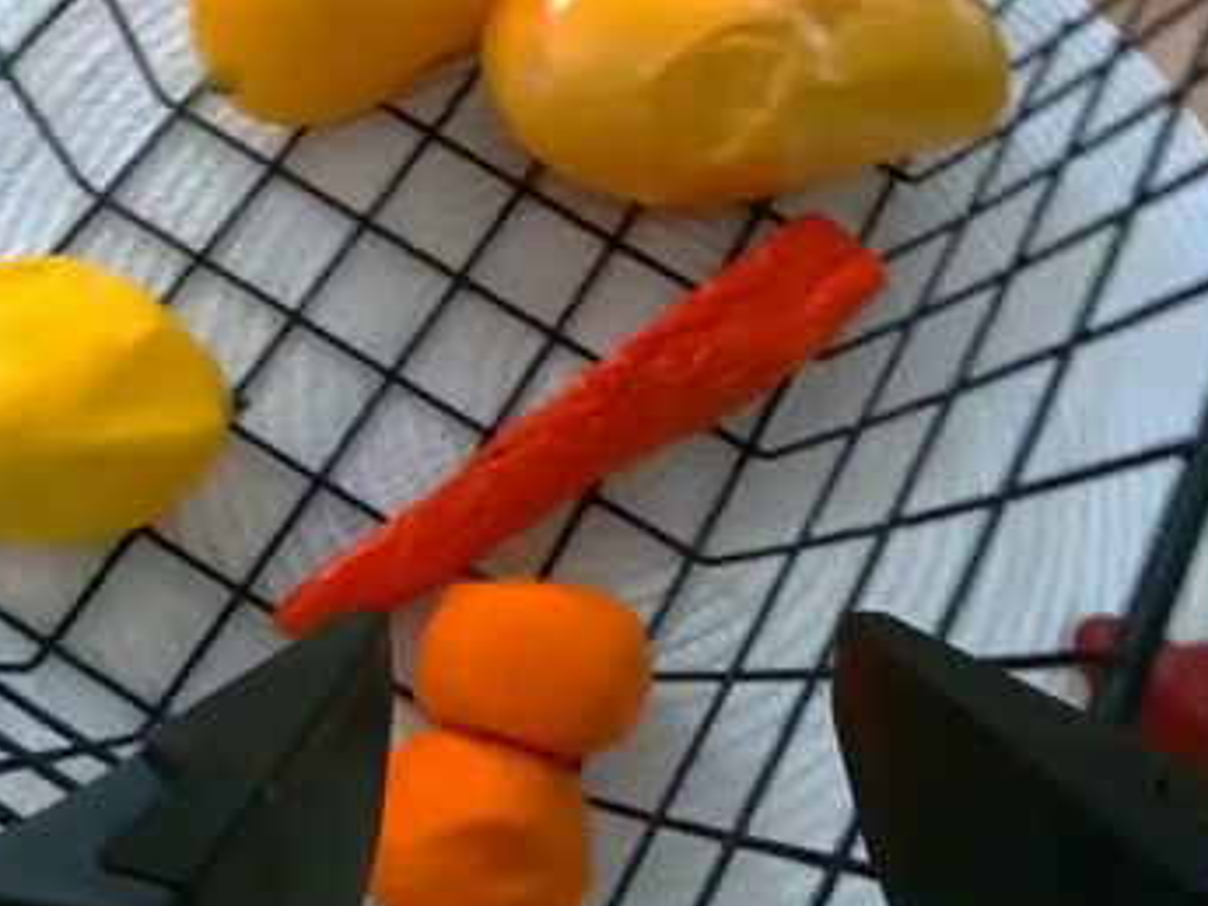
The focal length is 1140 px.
Between the lemon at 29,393 and the small round orange toy fruit at 537,645, the tinier object in reality is the small round orange toy fruit.
Relative to the red pepper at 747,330, the lemon is on the left in the image.
Left/right direction to push the small round orange toy fruit at 537,645 to the lemon: left.
The way the lemon must go, vertically in the frame, to land at the small round orange toy fruit at 537,645 is down.
The vertical direction in the picture that takes the small round orange toy fruit at 537,645 to the red pepper is up.
